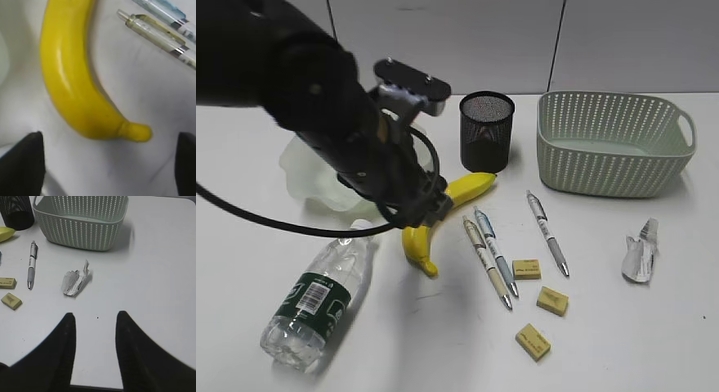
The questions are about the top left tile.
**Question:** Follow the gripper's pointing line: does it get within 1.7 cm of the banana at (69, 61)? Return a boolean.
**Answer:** false

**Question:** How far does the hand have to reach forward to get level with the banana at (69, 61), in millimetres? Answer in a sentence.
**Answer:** For the fingertips to be even with the banana at (69, 61), the arm must advance 87 mm.

